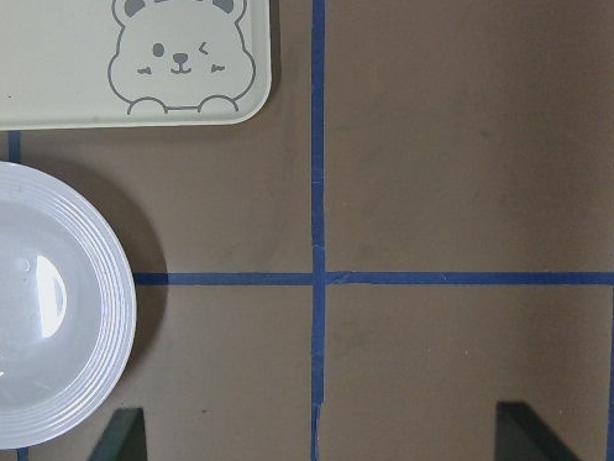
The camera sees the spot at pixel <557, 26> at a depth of 17.4 in.
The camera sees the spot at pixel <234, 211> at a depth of 17.9 in.
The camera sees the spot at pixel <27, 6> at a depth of 16.9 in.
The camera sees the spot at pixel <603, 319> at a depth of 18.4 in.
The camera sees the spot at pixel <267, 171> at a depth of 17.7 in.
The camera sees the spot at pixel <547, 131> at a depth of 17.8 in.
